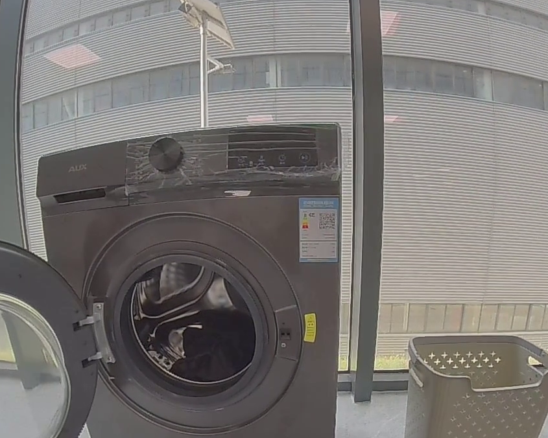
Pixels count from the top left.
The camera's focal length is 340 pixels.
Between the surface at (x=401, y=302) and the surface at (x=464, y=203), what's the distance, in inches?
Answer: around 16.9 inches
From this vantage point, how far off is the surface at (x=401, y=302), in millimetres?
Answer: around 1165 millimetres
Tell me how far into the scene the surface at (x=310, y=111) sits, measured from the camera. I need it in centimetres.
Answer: around 121.3 centimetres
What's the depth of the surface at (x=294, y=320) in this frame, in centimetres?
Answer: around 58.2 centimetres
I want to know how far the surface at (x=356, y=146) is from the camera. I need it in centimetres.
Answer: around 114.0 centimetres
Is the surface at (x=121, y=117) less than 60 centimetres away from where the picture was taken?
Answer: no
